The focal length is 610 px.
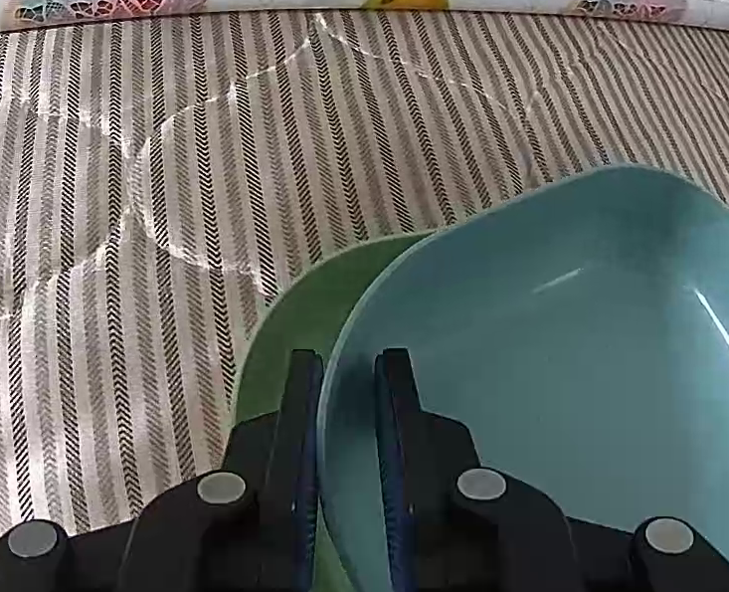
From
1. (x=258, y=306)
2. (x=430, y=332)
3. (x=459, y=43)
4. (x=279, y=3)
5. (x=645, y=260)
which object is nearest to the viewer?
(x=430, y=332)

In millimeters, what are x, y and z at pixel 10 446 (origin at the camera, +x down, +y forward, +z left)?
(46, 151, 100)

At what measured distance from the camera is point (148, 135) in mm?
197

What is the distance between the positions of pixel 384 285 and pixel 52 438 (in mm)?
107

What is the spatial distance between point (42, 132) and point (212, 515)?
0.17m

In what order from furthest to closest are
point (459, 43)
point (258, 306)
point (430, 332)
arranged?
point (459, 43)
point (258, 306)
point (430, 332)

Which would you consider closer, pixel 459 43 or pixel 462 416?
pixel 462 416

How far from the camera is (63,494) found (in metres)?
0.15

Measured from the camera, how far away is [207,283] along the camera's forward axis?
183mm

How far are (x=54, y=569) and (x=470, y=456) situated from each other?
6.3cm

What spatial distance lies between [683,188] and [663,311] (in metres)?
0.04

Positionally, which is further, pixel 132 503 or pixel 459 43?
pixel 459 43

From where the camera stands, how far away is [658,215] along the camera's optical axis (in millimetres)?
155

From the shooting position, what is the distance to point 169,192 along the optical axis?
0.626ft

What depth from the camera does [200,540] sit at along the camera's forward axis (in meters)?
0.07

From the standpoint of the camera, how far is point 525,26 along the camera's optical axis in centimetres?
26.0

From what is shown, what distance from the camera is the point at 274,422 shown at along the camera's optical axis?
0.10 m

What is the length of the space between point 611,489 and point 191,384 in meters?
0.12

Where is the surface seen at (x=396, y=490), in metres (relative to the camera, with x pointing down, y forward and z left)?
(0.029, 0.089, -0.005)

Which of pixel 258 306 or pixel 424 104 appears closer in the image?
pixel 258 306

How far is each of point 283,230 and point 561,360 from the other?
9.5 cm

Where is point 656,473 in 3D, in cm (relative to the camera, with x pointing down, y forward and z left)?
(5.1, 15.1, -8.0)

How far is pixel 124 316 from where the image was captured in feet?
0.57
